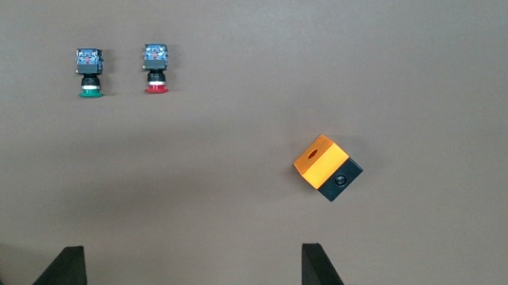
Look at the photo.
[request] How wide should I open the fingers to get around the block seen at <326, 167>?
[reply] 0.088 metres
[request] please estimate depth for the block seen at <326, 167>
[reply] 0.565 metres
